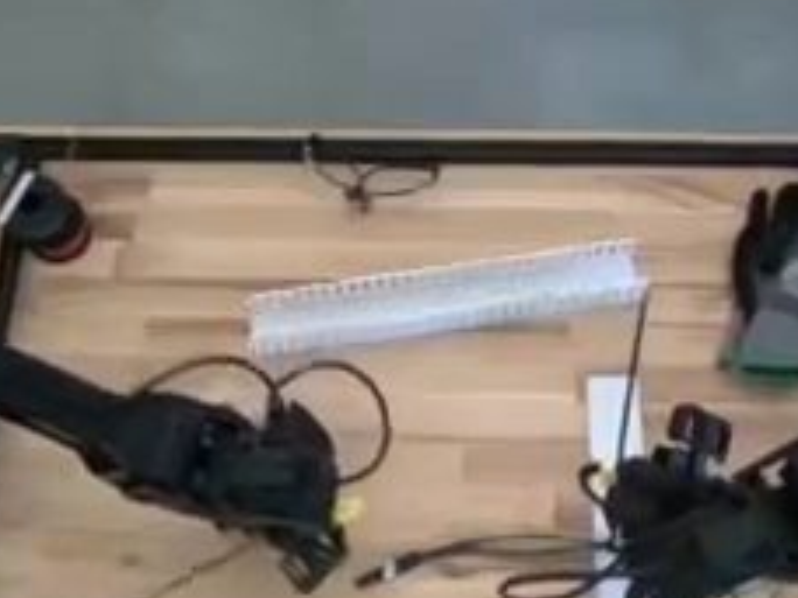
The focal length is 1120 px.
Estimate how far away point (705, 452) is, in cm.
88.8
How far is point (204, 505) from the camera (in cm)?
82.2
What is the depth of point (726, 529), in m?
0.737
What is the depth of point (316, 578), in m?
0.918
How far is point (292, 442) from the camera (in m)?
0.929
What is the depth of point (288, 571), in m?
0.925
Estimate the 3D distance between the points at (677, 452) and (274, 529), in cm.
34.3
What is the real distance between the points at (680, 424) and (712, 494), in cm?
7.8
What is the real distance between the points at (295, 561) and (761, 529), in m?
0.381
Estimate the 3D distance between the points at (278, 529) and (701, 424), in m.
0.364
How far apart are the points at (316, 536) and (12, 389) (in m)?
0.297
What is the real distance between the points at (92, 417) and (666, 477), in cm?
41.9
